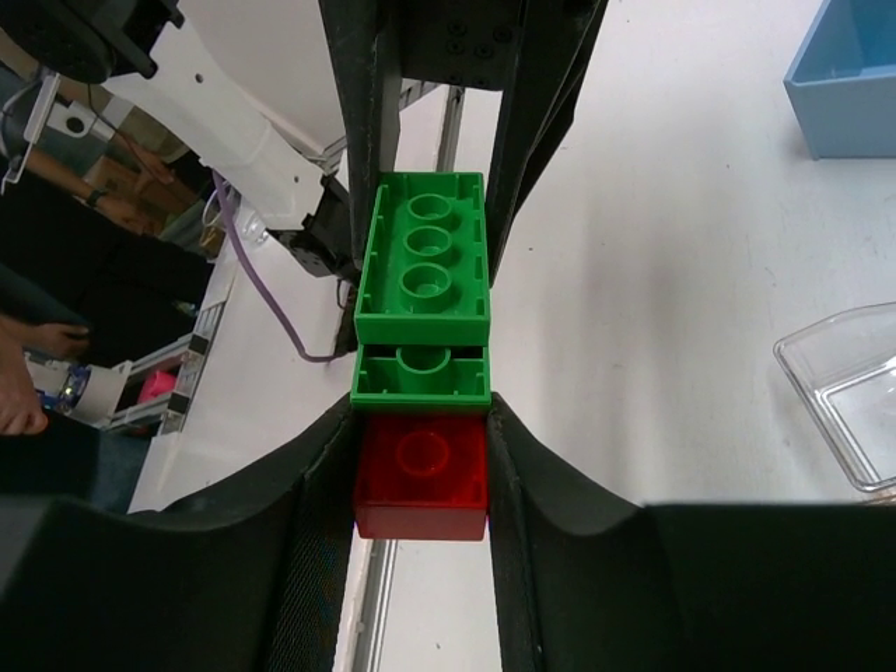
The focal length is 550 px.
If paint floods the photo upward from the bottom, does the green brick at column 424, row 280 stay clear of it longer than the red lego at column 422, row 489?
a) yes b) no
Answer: a
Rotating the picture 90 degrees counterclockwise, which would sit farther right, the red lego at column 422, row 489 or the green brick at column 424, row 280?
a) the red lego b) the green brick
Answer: a
